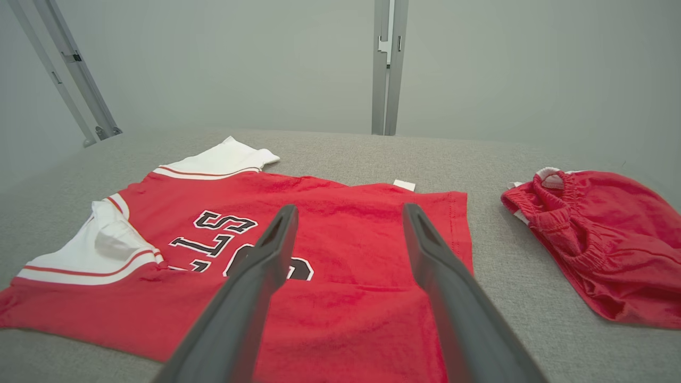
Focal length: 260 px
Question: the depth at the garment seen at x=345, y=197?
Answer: 297 millimetres

